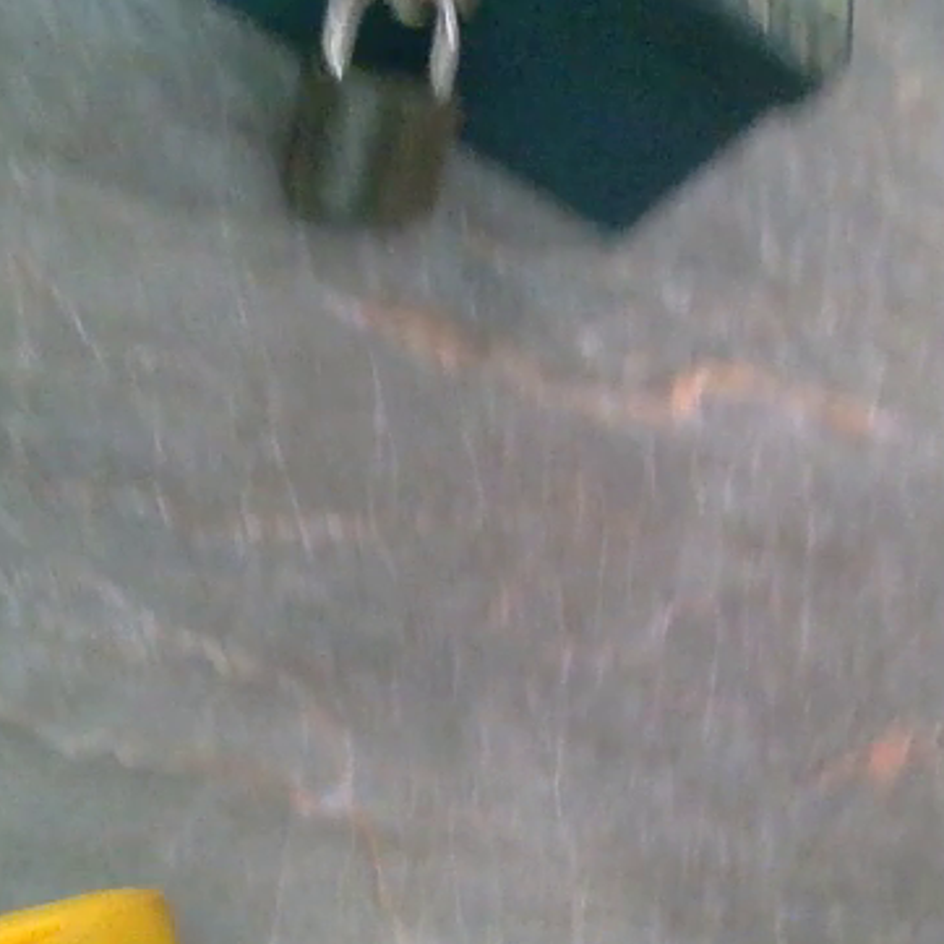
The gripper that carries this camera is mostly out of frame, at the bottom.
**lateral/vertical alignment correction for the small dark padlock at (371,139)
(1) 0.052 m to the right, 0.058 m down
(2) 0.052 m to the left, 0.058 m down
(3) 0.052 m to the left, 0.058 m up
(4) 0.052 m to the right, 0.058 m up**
3

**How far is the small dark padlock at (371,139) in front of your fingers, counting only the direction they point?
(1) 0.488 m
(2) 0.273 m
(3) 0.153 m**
3

